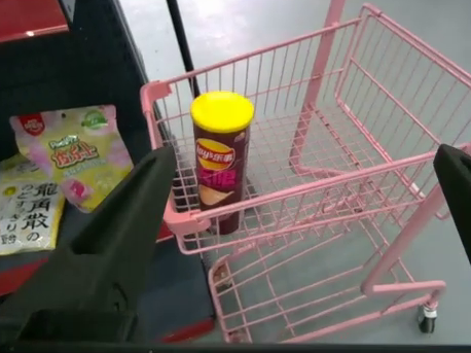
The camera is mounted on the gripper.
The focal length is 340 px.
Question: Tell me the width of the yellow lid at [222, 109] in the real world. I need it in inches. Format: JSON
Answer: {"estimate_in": 2.6}

